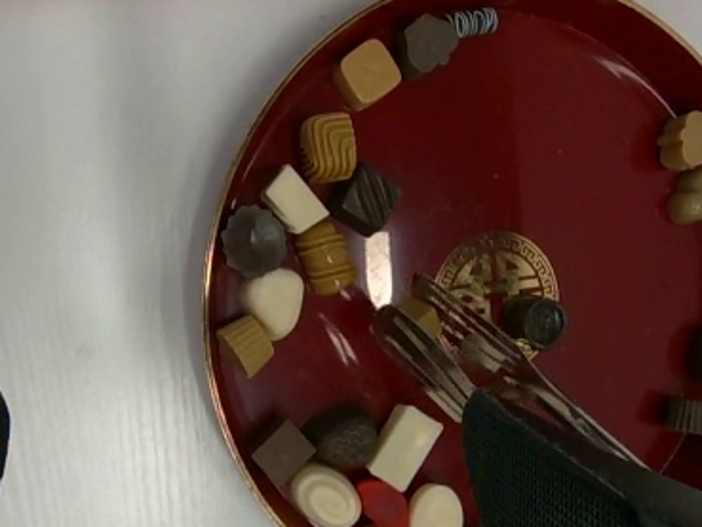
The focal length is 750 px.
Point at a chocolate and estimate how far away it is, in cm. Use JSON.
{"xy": [366, 200], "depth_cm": 33.0}
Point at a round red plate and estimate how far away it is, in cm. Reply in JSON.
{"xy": [522, 158], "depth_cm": 36.2}
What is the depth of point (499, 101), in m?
0.357
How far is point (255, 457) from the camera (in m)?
0.326
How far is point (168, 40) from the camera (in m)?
0.322
